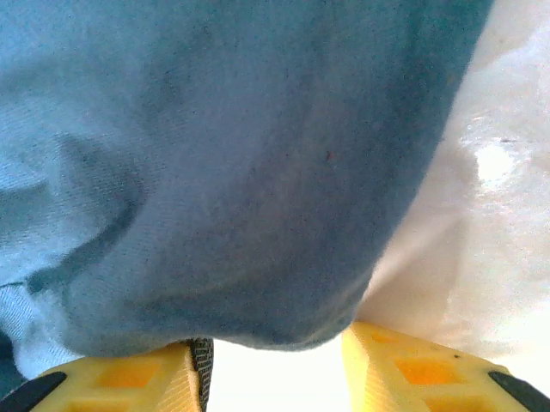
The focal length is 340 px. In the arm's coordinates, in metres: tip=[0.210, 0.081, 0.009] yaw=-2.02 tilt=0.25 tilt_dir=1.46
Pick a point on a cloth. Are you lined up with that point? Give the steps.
Cloth: pixel (215, 163)
Spot straight below the gripper: (279, 328)
Offset right in the picture ~ -0.013 m
Offset up in the picture ~ 0.052 m
Picture right, in the arm's axes = (cos(yaw), sin(yaw)) = (cos(-2.02), sin(-2.02)) = (-0.434, -0.901)
Picture up, in the arm's axes = (-sin(yaw), cos(yaw)) = (0.901, -0.434)
Move = offset right * picture right + offset up * picture up = -0.013 * (-0.434, -0.901) + 0.052 * (0.901, -0.434) = (0.052, -0.011) m
Goal = tip + move = (0.210, 0.081) + (0.052, -0.011) = (0.262, 0.070) m
Distance to move = sqrt(0.052**2 + (-0.011)**2) = 0.053 m
Lined up (within 0.02 m)? 0.053 >= 0.02, so no
